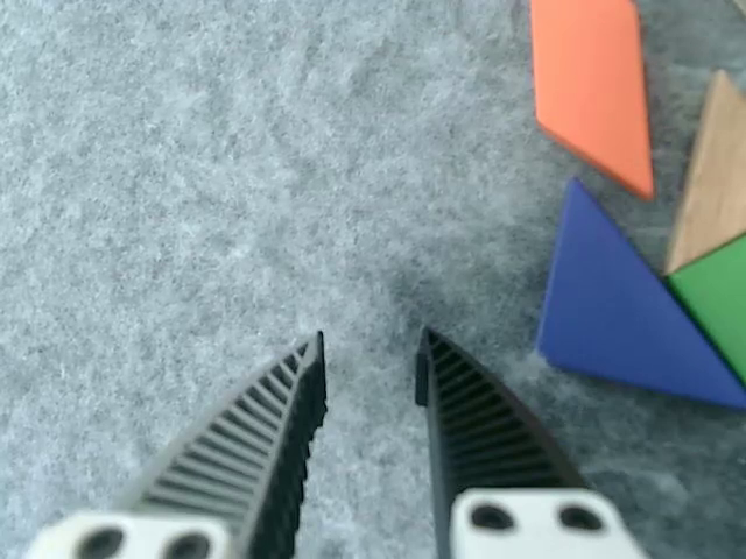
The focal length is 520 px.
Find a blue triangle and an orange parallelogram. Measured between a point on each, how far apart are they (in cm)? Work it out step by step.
Blue triangle: at (614, 325), depth ≈ 12.2 cm
Orange parallelogram: at (589, 75), depth ≈ 13.2 cm
Gap across the image ≈ 6.2 cm
Depth gap = 13.2 - 12.2 = 1.0 cm
Distance = √(gap across the image² + depth gap²) = √(6.2² + 1.0²) = 6.3 cm
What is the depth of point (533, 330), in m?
0.14
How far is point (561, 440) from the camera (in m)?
0.13
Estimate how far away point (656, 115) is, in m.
0.13
